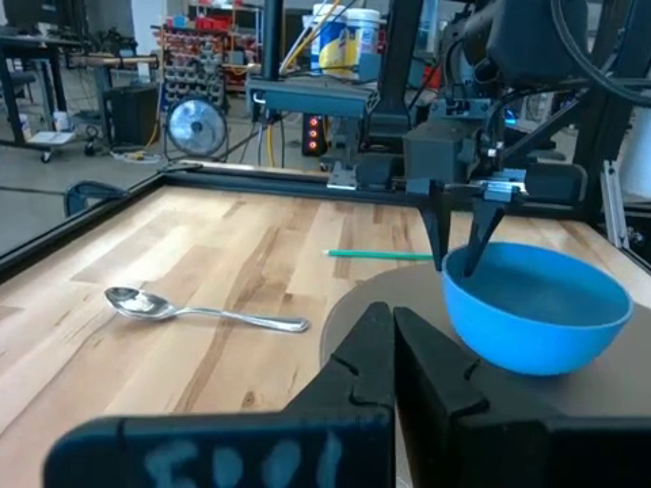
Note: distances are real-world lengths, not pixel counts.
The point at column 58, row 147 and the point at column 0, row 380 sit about 3.39 meters from each other.
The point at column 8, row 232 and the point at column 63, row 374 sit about 2.25 meters from each other.
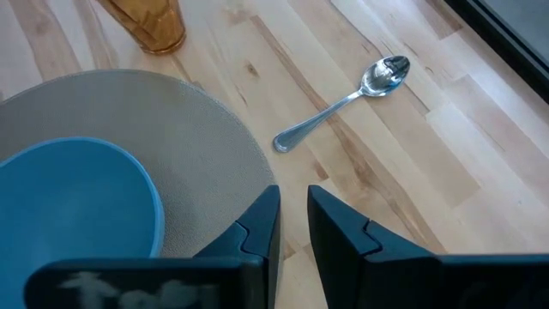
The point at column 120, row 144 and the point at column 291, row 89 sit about 0.20 meters from each other.
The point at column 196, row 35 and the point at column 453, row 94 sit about 0.32 meters from each other.
